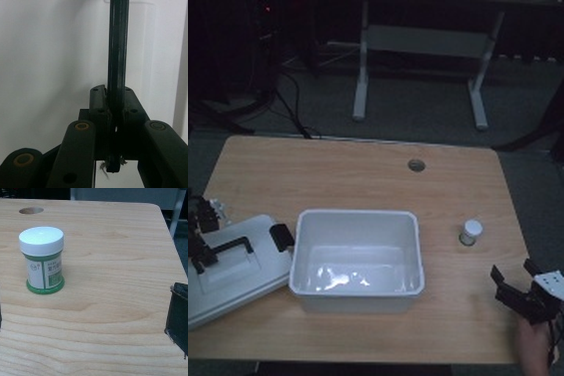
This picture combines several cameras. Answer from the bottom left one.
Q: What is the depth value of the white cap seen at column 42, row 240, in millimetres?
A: Roughly 182 millimetres from the viewpoint.
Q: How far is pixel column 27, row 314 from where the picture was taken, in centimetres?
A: About 18.2 centimetres from the camera.
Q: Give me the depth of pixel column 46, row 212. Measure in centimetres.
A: The depth is 41.6 centimetres.
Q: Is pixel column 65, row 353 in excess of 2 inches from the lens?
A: yep
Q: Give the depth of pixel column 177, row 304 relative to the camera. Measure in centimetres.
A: 9.3 centimetres from the camera.
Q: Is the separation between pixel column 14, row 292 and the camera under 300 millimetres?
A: yep
